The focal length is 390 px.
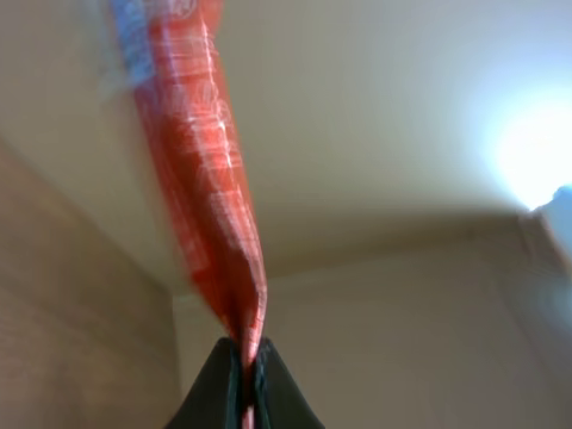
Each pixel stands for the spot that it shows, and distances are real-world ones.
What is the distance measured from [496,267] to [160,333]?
2.032ft

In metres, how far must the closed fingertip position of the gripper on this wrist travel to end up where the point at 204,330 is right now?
0.70

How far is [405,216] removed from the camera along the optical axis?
0.64 metres

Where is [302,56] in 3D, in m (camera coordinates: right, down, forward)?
(0.011, -0.117, 0.289)

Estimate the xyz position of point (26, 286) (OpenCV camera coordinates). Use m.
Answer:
(-0.208, 0.058, 0.289)

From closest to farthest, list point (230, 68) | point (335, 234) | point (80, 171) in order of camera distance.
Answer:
point (230, 68), point (80, 171), point (335, 234)

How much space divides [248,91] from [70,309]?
10.44 inches

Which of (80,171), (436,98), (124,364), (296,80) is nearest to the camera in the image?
(296,80)

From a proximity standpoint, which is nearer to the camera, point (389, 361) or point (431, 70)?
point (431, 70)

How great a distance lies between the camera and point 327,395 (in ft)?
2.24

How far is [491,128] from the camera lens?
47.3 centimetres

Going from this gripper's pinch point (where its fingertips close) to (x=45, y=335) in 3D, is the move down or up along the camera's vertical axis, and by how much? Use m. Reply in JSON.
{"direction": "down", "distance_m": 0.066}

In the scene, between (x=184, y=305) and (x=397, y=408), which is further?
(x=184, y=305)

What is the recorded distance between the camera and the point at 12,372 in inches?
9.89

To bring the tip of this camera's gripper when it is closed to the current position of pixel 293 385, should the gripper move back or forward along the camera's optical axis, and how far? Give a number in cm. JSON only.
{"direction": "back", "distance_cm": 2.5}

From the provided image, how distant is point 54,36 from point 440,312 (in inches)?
28.30

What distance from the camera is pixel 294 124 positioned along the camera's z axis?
0.36 meters

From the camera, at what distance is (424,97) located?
38.0 cm

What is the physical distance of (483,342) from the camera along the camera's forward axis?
0.70 meters

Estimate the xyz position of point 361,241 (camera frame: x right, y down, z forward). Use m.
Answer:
(0.130, 0.047, 0.696)

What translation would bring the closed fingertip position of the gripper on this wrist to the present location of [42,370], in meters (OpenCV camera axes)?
(-0.182, 0.089, 0.191)

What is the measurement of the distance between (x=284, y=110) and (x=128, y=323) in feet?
1.17

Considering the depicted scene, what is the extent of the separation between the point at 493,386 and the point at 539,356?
9.3 centimetres

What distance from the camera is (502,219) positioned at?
763 mm

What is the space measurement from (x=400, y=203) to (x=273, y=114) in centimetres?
31.9

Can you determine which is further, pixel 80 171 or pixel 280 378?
pixel 80 171

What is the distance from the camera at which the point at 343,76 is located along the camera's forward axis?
32.1 centimetres
